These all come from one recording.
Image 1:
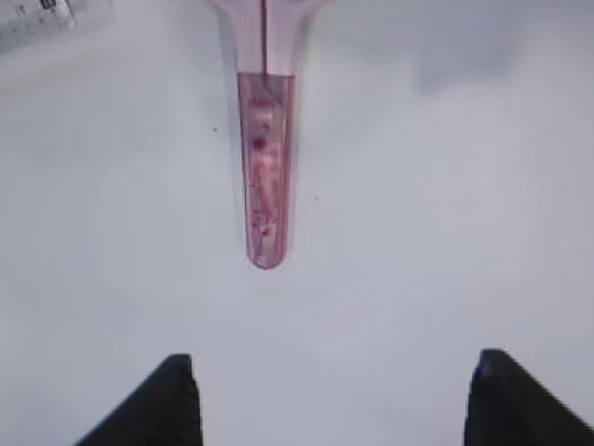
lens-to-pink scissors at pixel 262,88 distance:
22 cm
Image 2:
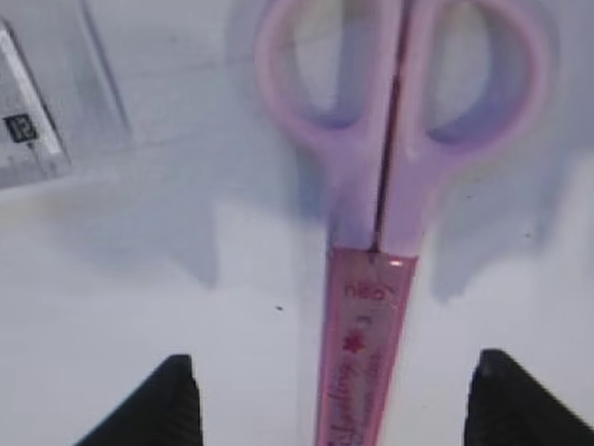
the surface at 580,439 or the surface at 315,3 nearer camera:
the surface at 580,439
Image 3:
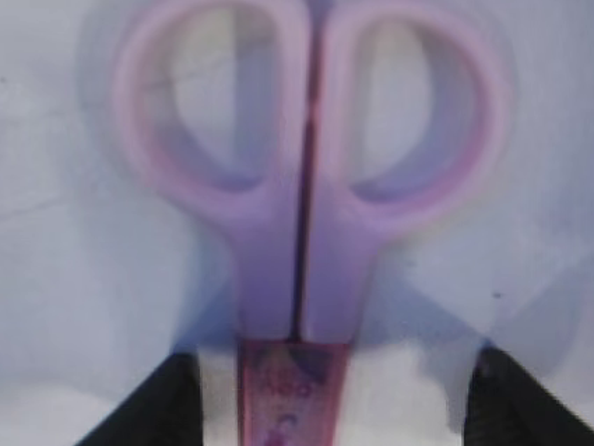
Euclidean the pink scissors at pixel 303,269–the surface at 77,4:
5 cm
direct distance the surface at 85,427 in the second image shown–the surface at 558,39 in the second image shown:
14 cm
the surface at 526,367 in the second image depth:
15 cm
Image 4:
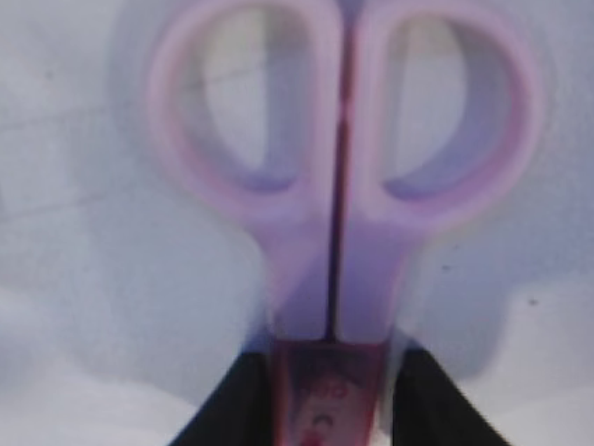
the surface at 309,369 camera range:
11 cm
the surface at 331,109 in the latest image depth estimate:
9 cm
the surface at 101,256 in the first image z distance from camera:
26 cm
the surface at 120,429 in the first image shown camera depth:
9 cm
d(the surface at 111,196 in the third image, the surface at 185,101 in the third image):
2 cm
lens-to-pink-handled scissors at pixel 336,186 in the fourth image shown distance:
10 cm
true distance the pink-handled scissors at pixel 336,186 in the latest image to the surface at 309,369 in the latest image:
3 cm
